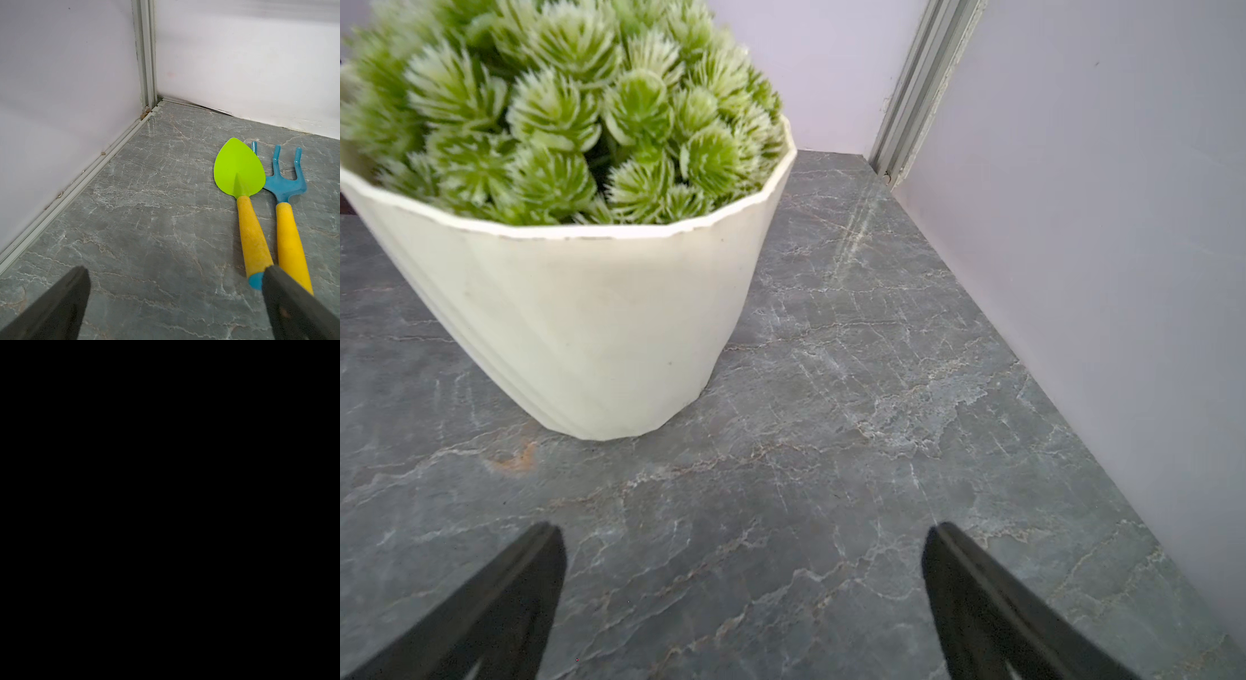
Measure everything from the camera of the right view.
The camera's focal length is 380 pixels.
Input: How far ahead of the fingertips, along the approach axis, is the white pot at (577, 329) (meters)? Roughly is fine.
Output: 0.03 meters along the approach axis.
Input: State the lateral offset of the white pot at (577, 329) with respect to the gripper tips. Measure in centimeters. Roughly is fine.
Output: Just about 5 centimeters to the left.
